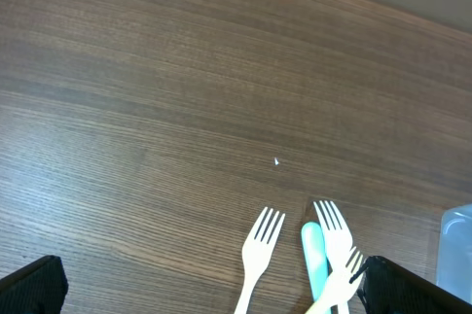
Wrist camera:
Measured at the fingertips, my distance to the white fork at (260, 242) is 20.3 cm.
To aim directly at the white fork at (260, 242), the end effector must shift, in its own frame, down.
